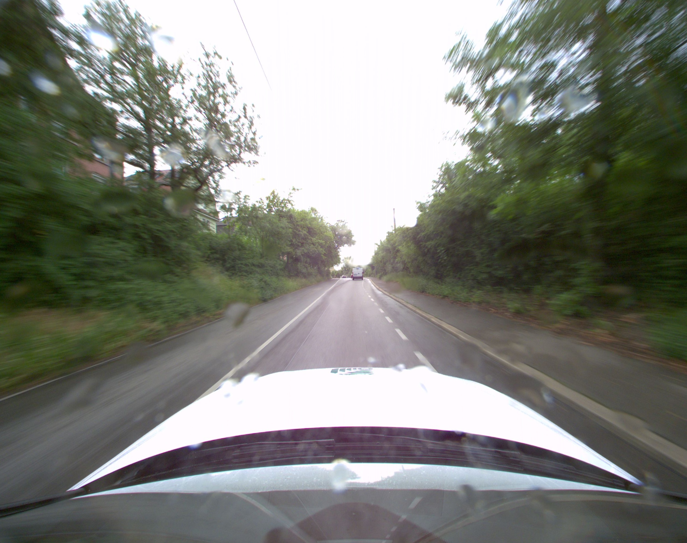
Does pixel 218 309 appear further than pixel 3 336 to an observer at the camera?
Yes

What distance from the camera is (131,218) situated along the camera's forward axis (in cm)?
842

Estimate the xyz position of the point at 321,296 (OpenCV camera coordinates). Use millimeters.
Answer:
(-1716, 1679, 16315)

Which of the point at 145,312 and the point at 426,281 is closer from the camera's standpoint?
the point at 145,312

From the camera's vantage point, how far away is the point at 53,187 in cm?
583

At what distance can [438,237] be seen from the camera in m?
13.6

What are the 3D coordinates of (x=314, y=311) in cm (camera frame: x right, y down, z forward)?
(-135, 163, 1028)

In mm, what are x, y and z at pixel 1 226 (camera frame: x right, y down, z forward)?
(-7619, -940, 5655)

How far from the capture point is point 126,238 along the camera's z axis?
32.3 ft

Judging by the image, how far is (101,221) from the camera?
8.26 m

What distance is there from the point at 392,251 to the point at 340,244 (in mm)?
35135

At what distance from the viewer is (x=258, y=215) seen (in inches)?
766

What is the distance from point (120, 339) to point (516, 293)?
1118 cm

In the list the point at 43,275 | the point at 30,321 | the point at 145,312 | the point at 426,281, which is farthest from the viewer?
the point at 426,281

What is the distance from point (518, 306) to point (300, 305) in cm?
906

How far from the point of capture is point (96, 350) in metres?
5.35

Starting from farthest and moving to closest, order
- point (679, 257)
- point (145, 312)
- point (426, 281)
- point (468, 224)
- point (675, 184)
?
1. point (426, 281)
2. point (468, 224)
3. point (145, 312)
4. point (675, 184)
5. point (679, 257)

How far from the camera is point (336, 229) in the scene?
63.1 metres

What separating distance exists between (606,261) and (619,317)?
1470 mm

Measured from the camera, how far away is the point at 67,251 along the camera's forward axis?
264 inches

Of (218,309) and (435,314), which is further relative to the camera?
(218,309)

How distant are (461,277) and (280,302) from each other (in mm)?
9823

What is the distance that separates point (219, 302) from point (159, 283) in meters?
2.88
